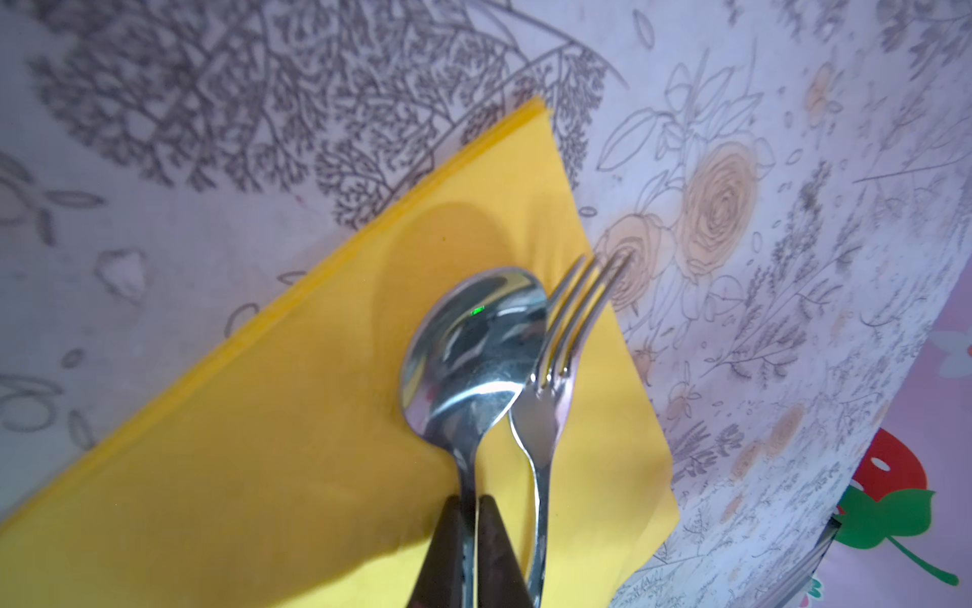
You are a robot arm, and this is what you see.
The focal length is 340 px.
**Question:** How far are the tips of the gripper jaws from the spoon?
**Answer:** 1.5 inches from the fingertips.

